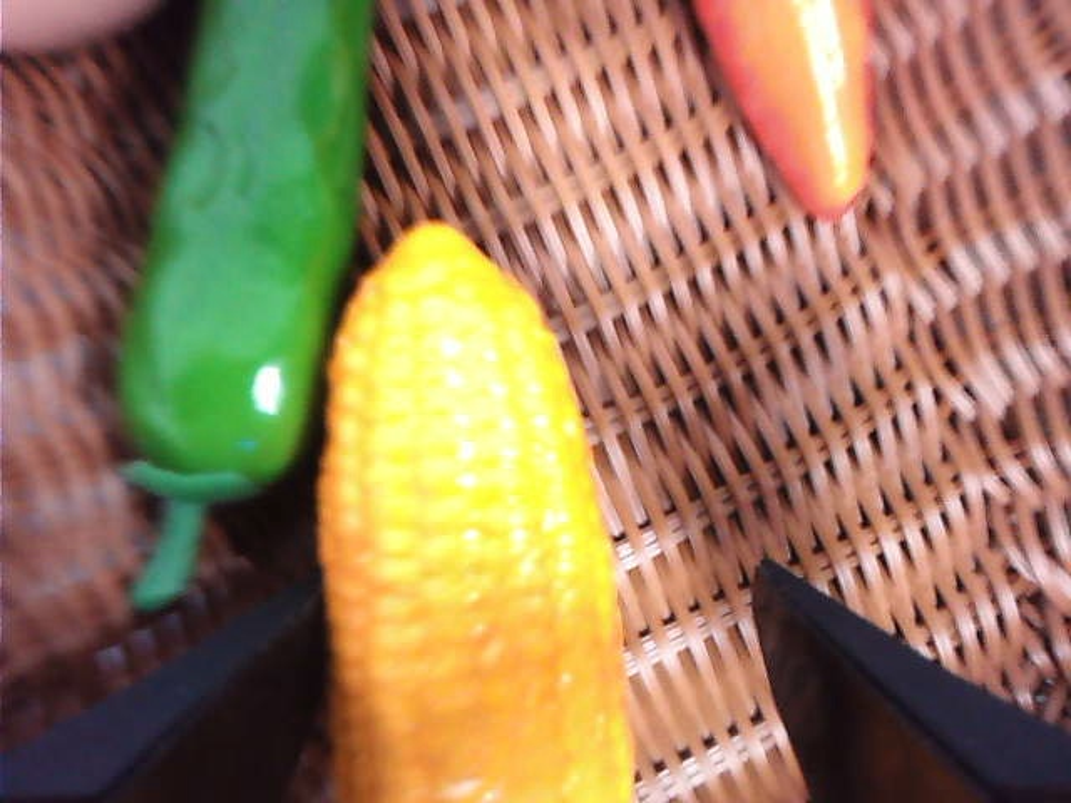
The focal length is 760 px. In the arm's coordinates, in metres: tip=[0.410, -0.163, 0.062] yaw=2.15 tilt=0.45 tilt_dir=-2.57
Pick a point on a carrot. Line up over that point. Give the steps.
Carrot: at (800, 92)
Spot straight below the gripper: (554, 585)
Error right in the picture ≈ 0.045 m
Error up in the picture ≈ 0.087 m
Picture right, in the arm's axes = (cos(yaw), sin(yaw)) = (cos(2.15), sin(2.15)) = (-0.547, 0.837)
Picture up, in the arm's axes = (-sin(yaw), cos(yaw)) = (-0.837, -0.547)
Move = error right * picture right + error up * picture up = 0.045 * (-0.547, 0.837) + 0.087 * (-0.837, -0.547) = (-0.097, -0.010) m
New position = tip + move = (0.410, -0.163) + (-0.097, -0.010) = (0.313, -0.173) m
Distance to move = sqrt((-0.097)^2 + (-0.010)^2) = 0.098 m
Lined up before the move (within 0.02 m)? 0.098 >= 0.02, so no
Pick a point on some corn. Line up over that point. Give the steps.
Corn: at (469, 537)
Spot straight below the gripper: (554, 585)
Error right in the picture ≈ -0.012 m
Error up in the picture ≈ 0.009 m
Picture right, in the arm's axes = (cos(yaw), sin(yaw)) = (cos(2.15), sin(2.15)) = (-0.547, 0.837)
Picture up, in the arm's axes = (-sin(yaw), cos(yaw)) = (-0.837, -0.547)
Move = error right * picture right + error up * picture up = -0.012 * (-0.547, 0.837) + 0.009 * (-0.837, -0.547) = (-0.001, -0.015) m
New position = tip + move = (0.410, -0.163) + (-0.001, -0.015) = (0.409, -0.178) m
Distance to move = sqrt((-0.001)^2 + (-0.015)^2) = 0.015 m
Lined up before the move (within 0.02 m)? 0.015 < 0.02, so yes
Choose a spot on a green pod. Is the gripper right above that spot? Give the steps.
Green pod: at (253, 285)
Spot straight below the gripper: (554, 585)
Error right in the picture ≈ -0.047 m
Error up in the picture ≈ 0.047 m
Picture right, in the arm's axes = (cos(yaw), sin(yaw)) = (cos(2.15), sin(2.15)) = (-0.547, 0.837)
Picture up, in the arm's axes = (-sin(yaw), cos(yaw)) = (-0.837, -0.547)
Move = error right * picture right + error up * picture up = -0.047 * (-0.547, 0.837) + 0.047 * (-0.837, -0.547) = (-0.014, -0.065) m
New position = tip + move = (0.410, -0.163) + (-0.014, -0.065) = (0.396, -0.228) m
Distance to move = sqrt((-0.014)^2 + (-0.065)^2) = 0.066 m
Lined up (within 0.02 m)? 0.066 >= 0.02, so no
